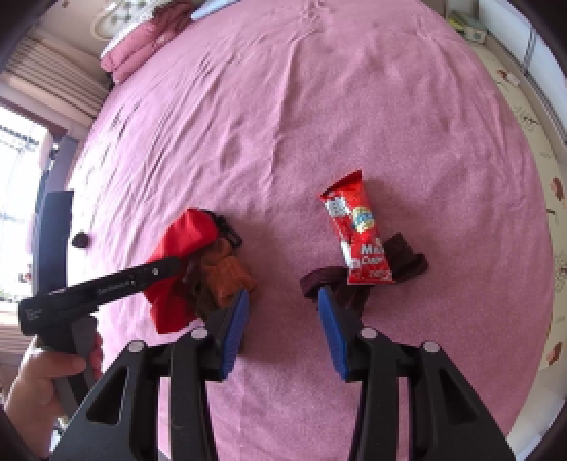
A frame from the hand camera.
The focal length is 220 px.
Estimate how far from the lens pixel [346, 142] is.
8.5 inches
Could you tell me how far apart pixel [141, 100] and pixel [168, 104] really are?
11.3 inches
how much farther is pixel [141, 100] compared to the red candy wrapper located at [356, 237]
14.3 inches
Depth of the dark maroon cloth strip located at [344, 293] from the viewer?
6.5 inches
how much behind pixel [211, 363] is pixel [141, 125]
15.0 inches
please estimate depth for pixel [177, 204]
11.9 inches
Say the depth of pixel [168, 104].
16.1 inches
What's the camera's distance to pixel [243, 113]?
11.3 inches
